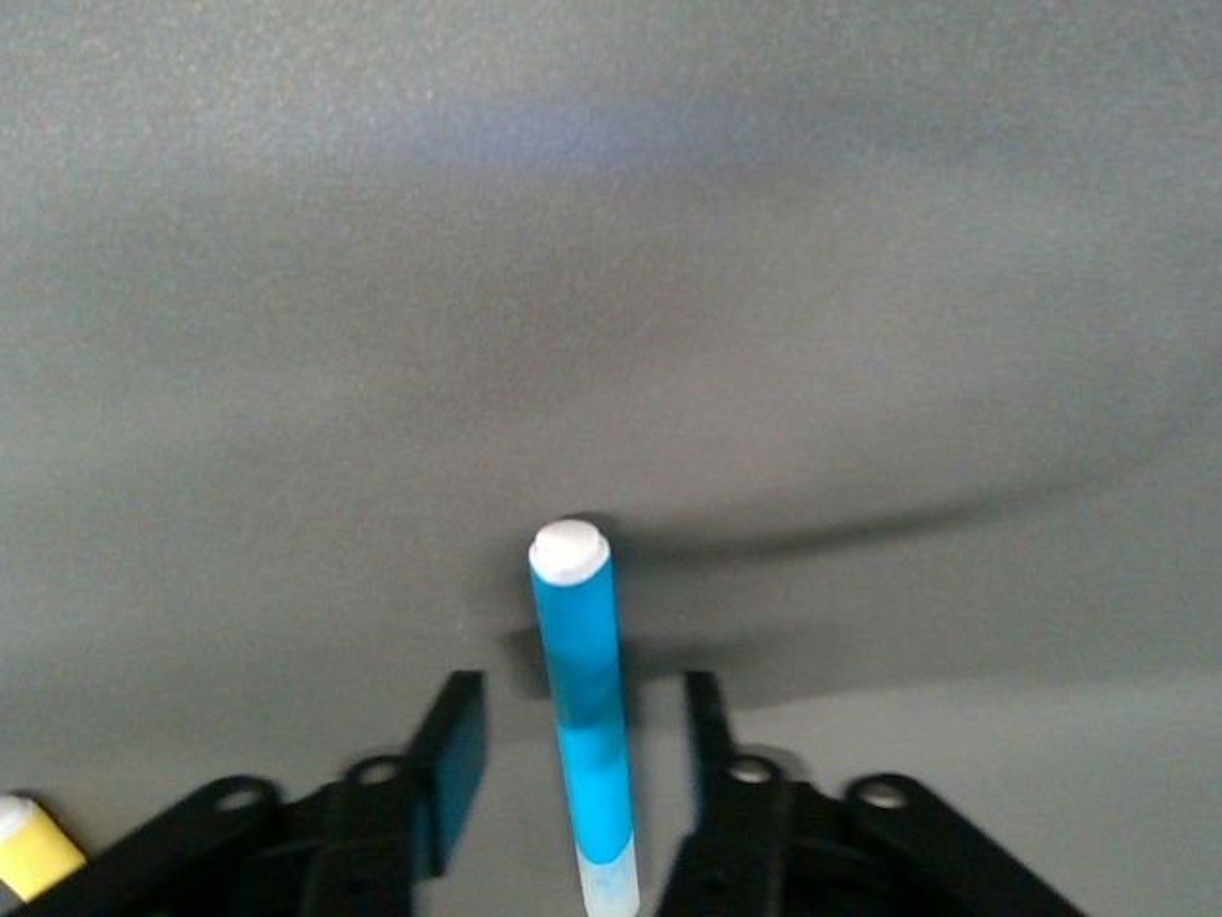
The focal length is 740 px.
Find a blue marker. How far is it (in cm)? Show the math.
Location: (583, 707)
Opposite edges: (557, 722), (625, 715)
Size in pixels = √((625 − 557)² + (722 − 715)²) = 68 px
Real size ≈ 1.4 cm
Distance = focal length × real size / size in pixels = 740 × 1.4 / 68 = 15.2 cm
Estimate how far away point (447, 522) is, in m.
0.137
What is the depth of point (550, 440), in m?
0.126
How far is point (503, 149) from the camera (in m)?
0.103
